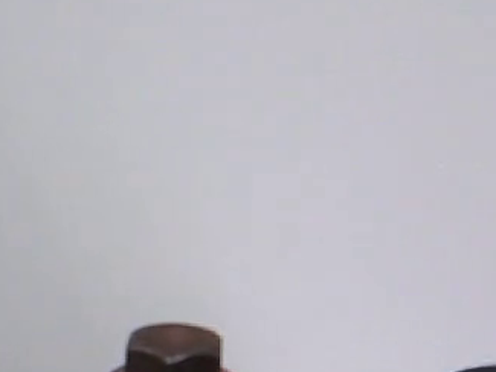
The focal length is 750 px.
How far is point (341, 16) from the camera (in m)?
0.756
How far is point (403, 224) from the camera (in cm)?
74.9
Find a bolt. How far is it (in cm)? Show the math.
Pixel: (173, 359)
Edges: (127, 360), (220, 360)
Size in pixels = 220 - 127 = 93 px
True size: about 1.3 cm
Distance = focal length * true size / size in pixels = 750 * 1.3 / 93 = 10.5 cm
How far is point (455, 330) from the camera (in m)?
0.740
